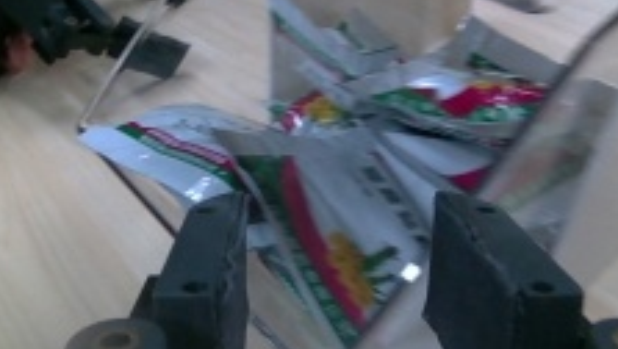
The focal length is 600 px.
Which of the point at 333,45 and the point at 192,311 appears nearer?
the point at 192,311

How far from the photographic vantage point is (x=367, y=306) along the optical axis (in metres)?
0.15

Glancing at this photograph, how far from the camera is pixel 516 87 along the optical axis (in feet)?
0.56

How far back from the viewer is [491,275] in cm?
8.1

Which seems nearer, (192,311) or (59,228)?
(192,311)

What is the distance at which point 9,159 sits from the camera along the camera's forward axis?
31.8 cm

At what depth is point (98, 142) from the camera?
19.3 centimetres

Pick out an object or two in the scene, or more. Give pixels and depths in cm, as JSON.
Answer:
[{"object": "sachet", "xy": [331, 247], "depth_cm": 16.2}]

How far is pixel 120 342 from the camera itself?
70 mm

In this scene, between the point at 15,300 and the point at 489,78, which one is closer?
the point at 489,78

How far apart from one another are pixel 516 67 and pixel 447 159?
4.0 cm

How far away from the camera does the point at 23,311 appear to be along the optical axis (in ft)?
0.81

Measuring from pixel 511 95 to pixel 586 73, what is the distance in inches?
1.55

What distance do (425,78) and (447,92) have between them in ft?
0.05

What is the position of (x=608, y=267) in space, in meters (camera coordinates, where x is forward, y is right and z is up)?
(0.218, 0.107, -0.034)

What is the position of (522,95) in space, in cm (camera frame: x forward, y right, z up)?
(16.4, 5.7, 2.1)

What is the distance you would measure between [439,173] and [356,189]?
2.9cm

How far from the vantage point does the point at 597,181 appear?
0.16 metres
